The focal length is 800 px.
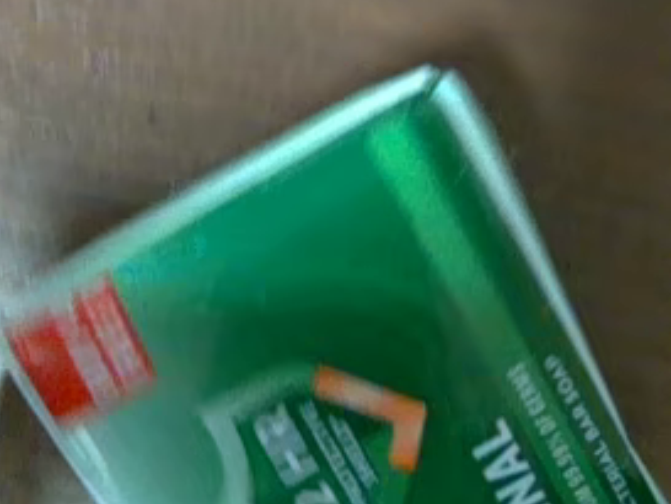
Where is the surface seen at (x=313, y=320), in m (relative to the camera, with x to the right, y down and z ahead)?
(-0.002, 0.007, 0.078)

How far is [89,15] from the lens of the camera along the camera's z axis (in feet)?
0.336

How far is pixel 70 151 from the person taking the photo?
104 mm

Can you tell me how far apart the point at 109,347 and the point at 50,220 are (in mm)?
33

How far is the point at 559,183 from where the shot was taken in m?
0.108

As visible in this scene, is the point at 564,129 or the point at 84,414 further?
the point at 564,129

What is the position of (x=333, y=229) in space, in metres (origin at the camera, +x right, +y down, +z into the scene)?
(0.000, -0.002, 0.078)

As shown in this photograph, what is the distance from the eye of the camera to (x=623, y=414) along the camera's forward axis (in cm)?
11.2

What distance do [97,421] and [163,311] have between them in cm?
1.3

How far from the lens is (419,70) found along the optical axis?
10.5 centimetres

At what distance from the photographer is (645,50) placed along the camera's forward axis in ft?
0.352

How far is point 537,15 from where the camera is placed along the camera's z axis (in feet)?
0.348

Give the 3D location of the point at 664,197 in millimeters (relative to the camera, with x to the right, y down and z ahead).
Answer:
(45, -7, 109)

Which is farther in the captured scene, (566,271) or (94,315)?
(566,271)

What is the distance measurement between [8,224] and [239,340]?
4.4 centimetres

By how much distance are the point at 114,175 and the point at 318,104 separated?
2.8cm

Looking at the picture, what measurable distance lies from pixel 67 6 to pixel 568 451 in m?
0.081

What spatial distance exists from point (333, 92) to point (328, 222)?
33mm

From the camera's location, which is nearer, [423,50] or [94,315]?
[94,315]

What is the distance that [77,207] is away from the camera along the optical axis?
0.343 ft

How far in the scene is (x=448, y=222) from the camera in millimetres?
78
